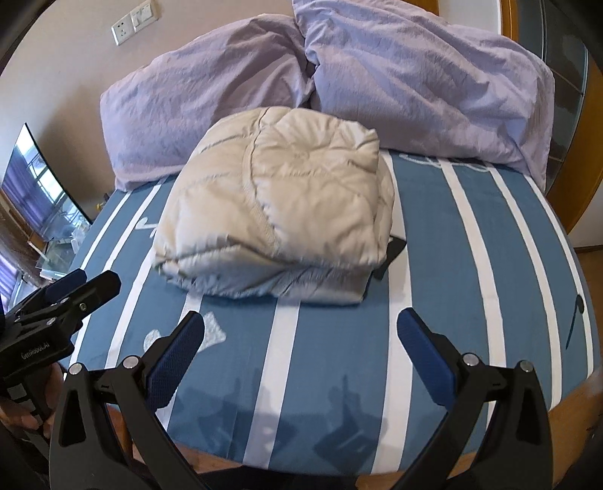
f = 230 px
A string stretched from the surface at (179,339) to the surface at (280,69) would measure 49 cm.
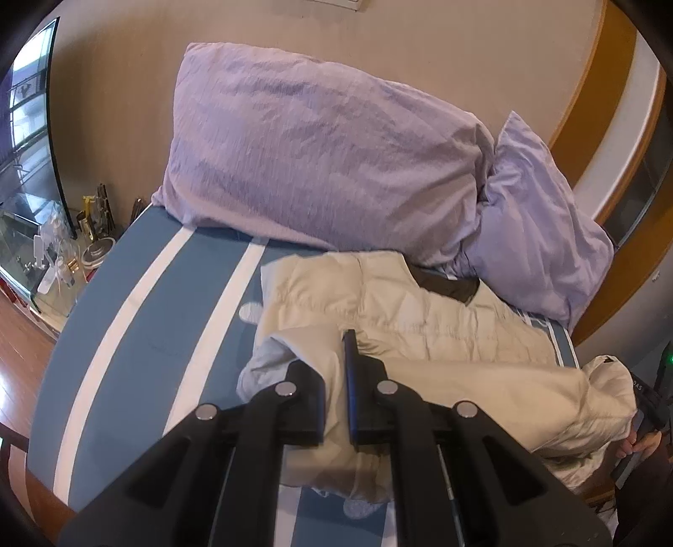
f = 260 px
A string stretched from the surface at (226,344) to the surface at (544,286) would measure 67 cm.
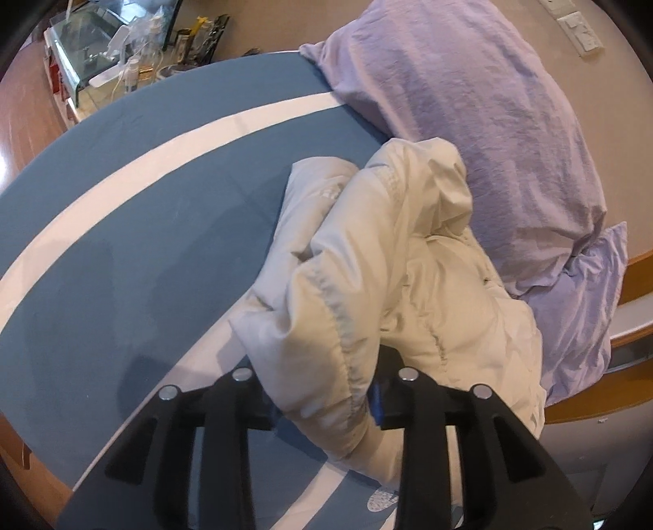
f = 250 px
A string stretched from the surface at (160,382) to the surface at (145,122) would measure 20 cm.
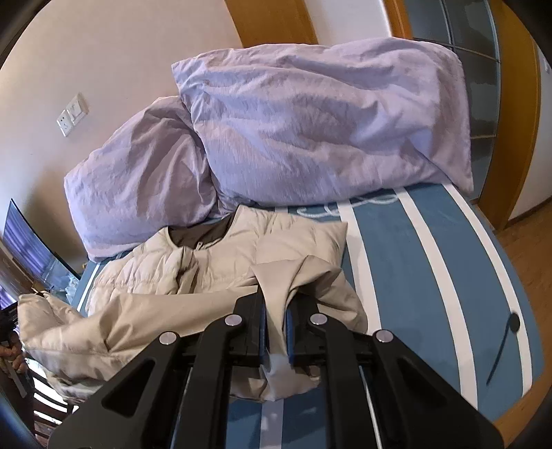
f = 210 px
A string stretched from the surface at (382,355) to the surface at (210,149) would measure 42 cm.
